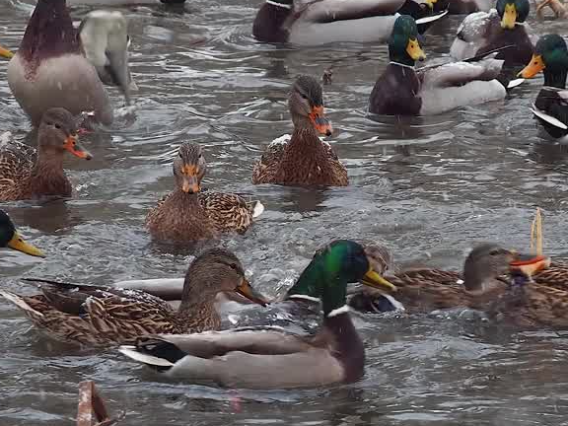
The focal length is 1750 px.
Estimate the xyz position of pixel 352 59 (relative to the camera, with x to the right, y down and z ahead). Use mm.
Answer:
(507, -1132, 12906)

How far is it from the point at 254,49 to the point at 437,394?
22.2 feet

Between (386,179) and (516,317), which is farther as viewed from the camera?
(386,179)

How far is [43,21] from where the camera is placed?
11017 mm

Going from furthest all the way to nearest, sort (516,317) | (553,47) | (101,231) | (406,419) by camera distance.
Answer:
(553,47) → (101,231) → (516,317) → (406,419)

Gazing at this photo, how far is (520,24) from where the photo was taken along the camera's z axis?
40.1ft

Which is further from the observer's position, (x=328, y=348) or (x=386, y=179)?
(x=386, y=179)

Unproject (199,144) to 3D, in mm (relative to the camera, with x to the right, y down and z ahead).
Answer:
(-509, -414, 10590)

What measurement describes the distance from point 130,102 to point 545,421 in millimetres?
5697

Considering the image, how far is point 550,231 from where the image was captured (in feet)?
29.2

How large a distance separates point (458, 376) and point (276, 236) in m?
2.26

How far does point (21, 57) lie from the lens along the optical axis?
36.0 feet

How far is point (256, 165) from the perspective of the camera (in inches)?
395

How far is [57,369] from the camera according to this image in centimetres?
697

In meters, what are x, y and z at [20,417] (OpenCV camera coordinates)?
(-0.96, 0.74, 6.37)

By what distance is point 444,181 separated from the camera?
981cm

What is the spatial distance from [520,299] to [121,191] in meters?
3.00

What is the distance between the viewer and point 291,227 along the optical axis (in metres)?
9.07

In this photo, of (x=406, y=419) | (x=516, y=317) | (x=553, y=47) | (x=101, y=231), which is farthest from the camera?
(x=553, y=47)

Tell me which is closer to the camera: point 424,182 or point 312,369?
point 312,369

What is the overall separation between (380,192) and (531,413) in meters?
3.43

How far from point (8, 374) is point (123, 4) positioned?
7.70 meters

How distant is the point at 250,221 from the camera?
29.9 ft
